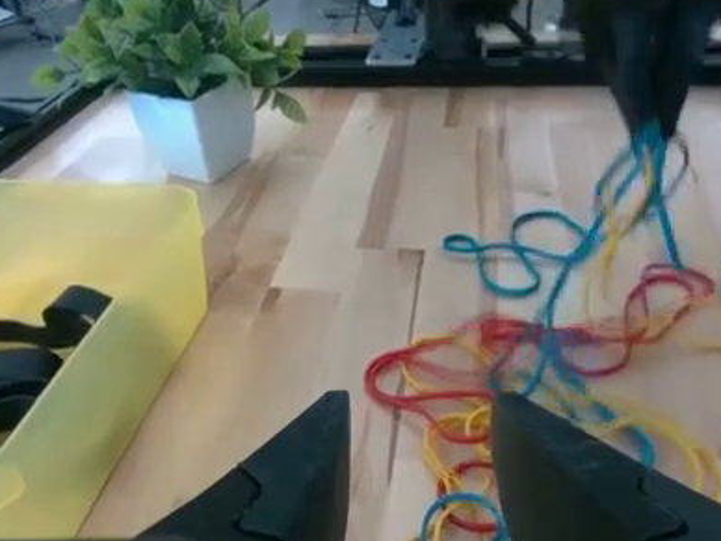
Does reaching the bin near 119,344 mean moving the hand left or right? Left
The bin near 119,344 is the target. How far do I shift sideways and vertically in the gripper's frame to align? Left: 11.3 centimeters, down: 4.2 centimeters
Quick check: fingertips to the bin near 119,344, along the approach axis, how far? 13.3 centimeters
